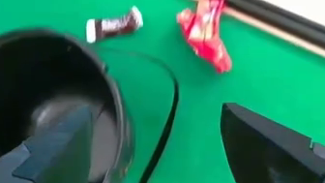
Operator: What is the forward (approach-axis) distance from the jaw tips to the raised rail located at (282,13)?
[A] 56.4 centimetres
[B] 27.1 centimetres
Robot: [B]
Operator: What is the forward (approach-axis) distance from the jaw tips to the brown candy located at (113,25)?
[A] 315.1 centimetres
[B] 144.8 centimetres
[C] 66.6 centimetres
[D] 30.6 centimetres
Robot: [D]
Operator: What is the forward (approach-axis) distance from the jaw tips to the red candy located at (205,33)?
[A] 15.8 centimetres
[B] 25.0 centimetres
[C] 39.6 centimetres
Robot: [B]
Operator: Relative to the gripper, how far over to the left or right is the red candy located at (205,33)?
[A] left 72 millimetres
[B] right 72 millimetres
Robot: [B]
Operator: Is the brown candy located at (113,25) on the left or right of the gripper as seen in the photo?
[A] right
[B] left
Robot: [B]
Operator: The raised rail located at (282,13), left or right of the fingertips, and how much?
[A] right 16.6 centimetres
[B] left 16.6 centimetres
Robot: [A]
